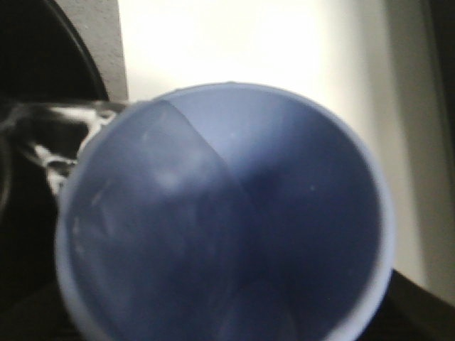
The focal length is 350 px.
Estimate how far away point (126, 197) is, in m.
0.10
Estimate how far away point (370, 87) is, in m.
0.29
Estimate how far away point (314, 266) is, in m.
0.11
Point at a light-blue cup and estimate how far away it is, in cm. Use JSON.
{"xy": [227, 213], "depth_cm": 13.4}
